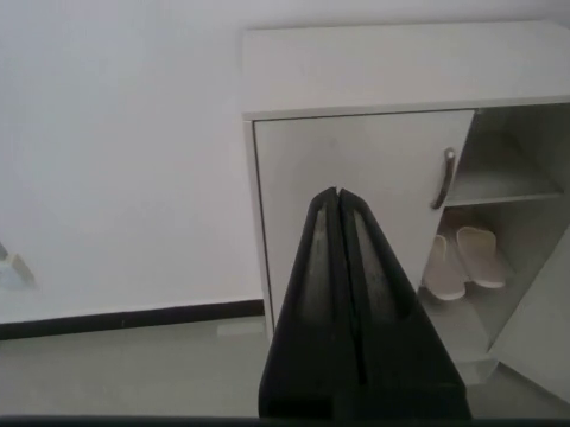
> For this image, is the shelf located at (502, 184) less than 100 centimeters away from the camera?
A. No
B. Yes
B
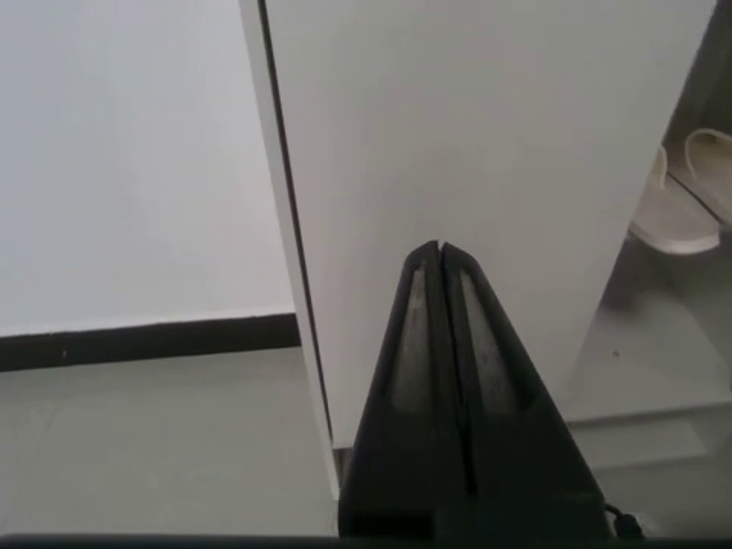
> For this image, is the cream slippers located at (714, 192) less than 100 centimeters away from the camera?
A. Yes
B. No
A
